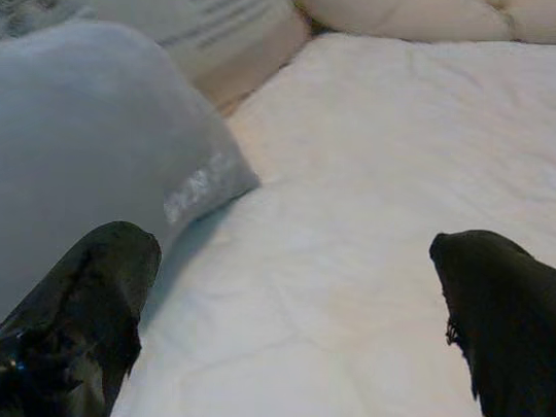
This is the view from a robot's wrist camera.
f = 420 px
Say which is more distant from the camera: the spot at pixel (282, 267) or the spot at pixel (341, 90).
the spot at pixel (341, 90)

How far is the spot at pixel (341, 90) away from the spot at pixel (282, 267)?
452 mm

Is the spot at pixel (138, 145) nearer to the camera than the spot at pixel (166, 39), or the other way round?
the spot at pixel (138, 145)

